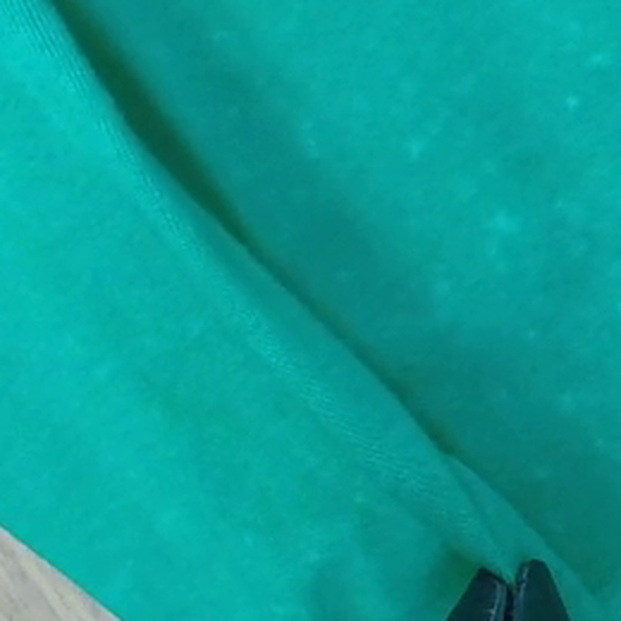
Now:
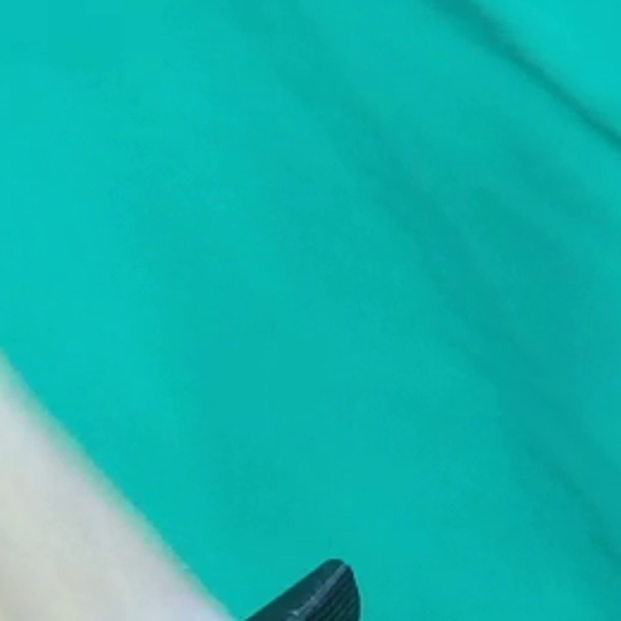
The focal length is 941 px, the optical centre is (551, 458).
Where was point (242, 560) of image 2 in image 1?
out of view
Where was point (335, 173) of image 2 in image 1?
out of view
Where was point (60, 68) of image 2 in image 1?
out of view
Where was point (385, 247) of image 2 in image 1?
out of view
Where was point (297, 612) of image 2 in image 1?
on the gripper
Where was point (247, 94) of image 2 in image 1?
out of view
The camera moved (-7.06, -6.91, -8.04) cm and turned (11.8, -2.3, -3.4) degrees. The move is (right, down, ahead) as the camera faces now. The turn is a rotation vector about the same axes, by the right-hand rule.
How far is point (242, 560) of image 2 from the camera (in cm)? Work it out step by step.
In image 1: out of view, so can't triangulate
Depth by eye ~ 24.9 cm
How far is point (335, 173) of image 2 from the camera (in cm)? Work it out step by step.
In image 1: out of view, so can't triangulate
Depth by eye ~ 23.8 cm
